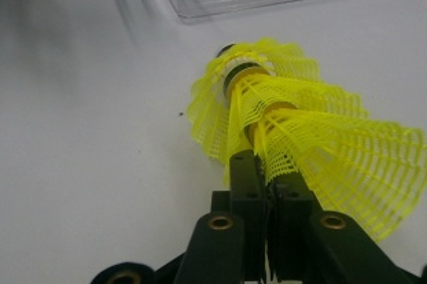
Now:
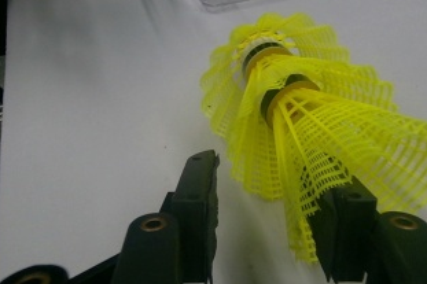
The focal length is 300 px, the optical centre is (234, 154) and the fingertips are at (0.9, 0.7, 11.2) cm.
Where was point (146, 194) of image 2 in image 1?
[122, 196]
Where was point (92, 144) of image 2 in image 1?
[70, 149]
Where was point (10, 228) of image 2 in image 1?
out of view
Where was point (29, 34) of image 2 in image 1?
[5, 41]
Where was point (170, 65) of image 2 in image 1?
[146, 74]
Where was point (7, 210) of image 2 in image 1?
out of view
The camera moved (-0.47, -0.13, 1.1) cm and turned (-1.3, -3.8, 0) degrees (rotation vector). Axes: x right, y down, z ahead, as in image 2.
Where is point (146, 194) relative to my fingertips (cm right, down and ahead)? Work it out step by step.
Match in image 1: (122, 196)
Lens distortion: small
Without the rotation = (122, 196) rotated by (1.3, 3.8, 0) degrees = (144, 188)
Shift in y = 188 - 194 = -6 px, too small to triangulate
Estimated depth ≈ 13.6 cm
Right of the camera = (x - centre x) · depth / focal length = (146 - 234) · 13.6 / 300 = -4.0 cm
Down from the camera = (y - centre y) · depth / focal length = (194 - 154) · 13.6 / 300 = 1.8 cm
From the fingertips = (right, down, depth) - fingertips = (-4.0, 1.8, 13.6) - (0.9, 0.7, 11.2) = (-4.9, 1.1, 2.4) cm
Is that point where the fingertips would close? no
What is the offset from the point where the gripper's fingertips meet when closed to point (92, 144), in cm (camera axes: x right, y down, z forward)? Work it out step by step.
Match in image 1: (70, 149)
Lens distortion: small
Without the rotation = (70, 149) rotated by (1.3, 3.8, 0) degrees = (95, 142)
Shift in x = 95 - 92 = 3 px, too small to triangulate
Estimated depth ≈ 15.3 cm
Right of the camera = (x - centre x) · depth / focal length = (92 - 234) · 15.3 / 300 = -7.2 cm
Down from the camera = (y - centre y) · depth / focal length = (144 - 154) · 15.3 / 300 = -0.5 cm
From the fingertips = (right, down, depth) - fingertips = (-7.2, -0.5, 15.3) - (0.9, 0.7, 11.2) = (-8.1, -1.2, 4.1) cm
Is that point where the fingertips would close? no
